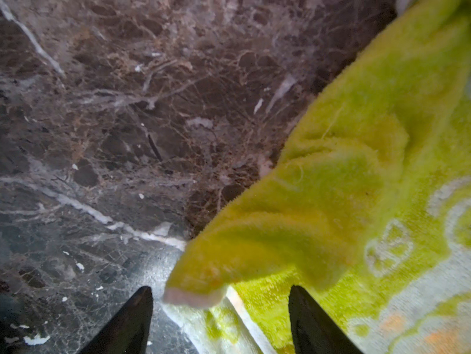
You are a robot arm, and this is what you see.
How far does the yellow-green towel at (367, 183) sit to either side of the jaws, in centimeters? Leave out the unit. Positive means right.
7.5
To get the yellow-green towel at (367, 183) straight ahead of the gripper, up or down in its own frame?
up
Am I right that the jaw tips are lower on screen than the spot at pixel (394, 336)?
no
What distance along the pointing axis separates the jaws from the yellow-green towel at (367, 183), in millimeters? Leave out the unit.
27
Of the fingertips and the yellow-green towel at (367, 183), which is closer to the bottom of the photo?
the fingertips
